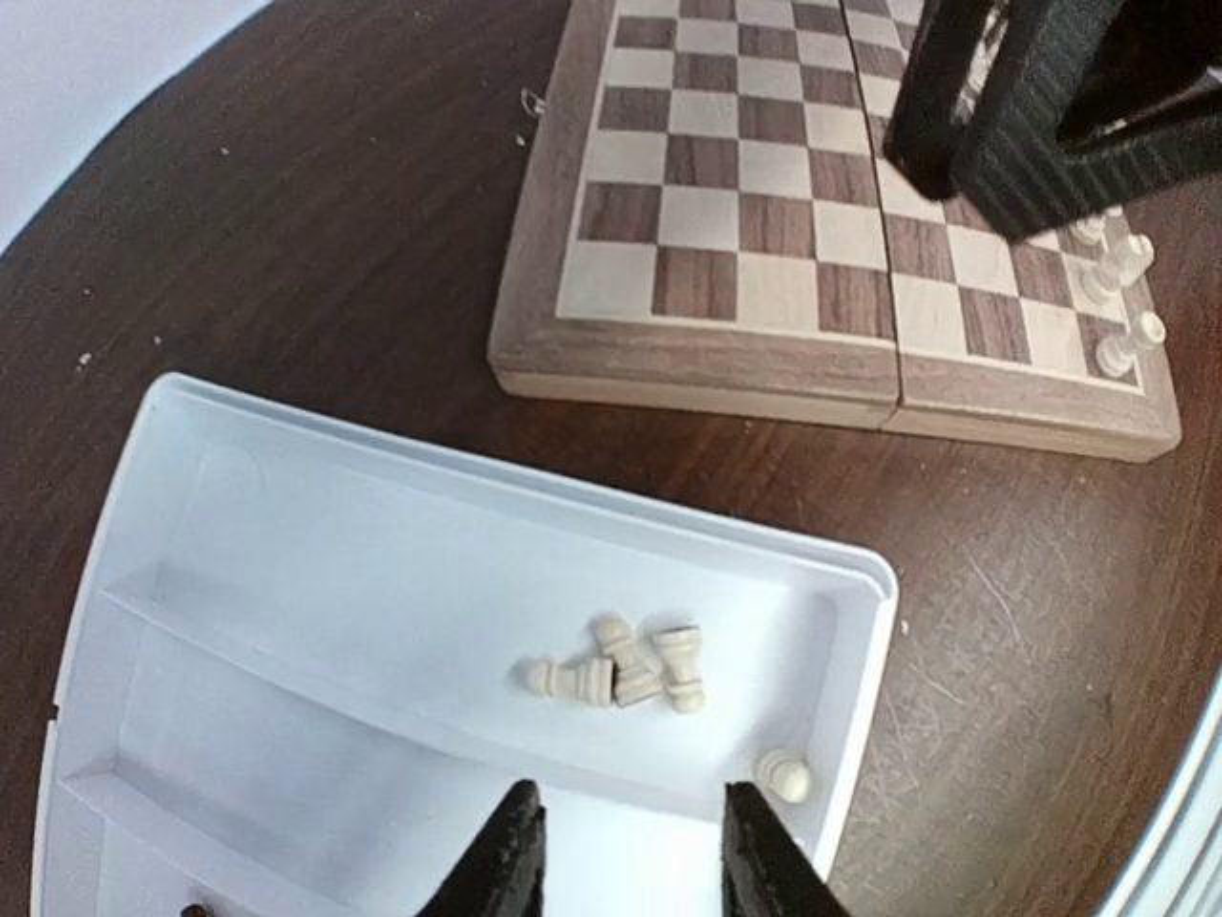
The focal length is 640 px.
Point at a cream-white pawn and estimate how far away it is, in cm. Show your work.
Pixel: (583, 682)
Endpoints: (527, 682), (611, 682)
Apparent size = 611 − 527 = 84 px
Actual size ≈ 2.7 cm
Depth = focal length × actual size ÷ apparent size = 640 × 2.7 ÷ 84 = 20.6 cm
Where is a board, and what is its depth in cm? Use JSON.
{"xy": [722, 253], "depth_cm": 22.4}
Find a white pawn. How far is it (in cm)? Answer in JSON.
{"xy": [1117, 348], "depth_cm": 20.2}
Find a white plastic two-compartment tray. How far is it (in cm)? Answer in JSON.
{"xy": [294, 725], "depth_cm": 19.9}
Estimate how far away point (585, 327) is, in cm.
21.6
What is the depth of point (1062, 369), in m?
0.211
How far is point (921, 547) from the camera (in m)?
0.218
